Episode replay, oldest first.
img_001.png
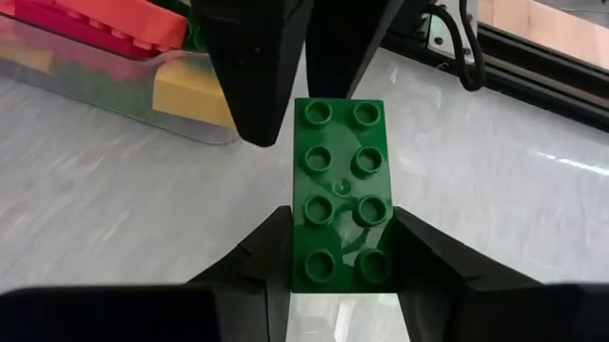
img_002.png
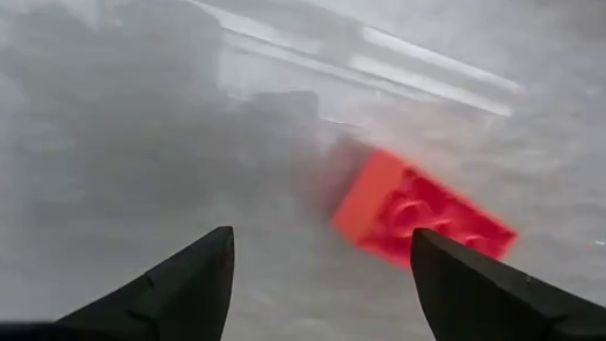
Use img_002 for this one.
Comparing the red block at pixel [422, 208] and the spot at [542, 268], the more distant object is the spot at [542, 268].
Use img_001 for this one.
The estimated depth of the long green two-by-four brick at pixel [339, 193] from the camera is 9.5cm.
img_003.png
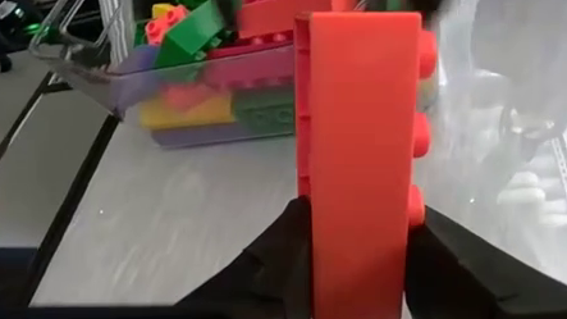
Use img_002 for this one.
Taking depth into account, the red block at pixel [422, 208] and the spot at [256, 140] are 6.1cm apart.
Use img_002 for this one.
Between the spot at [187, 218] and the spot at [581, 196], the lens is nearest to the spot at [187, 218].
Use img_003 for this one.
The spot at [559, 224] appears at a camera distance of 19.6cm.
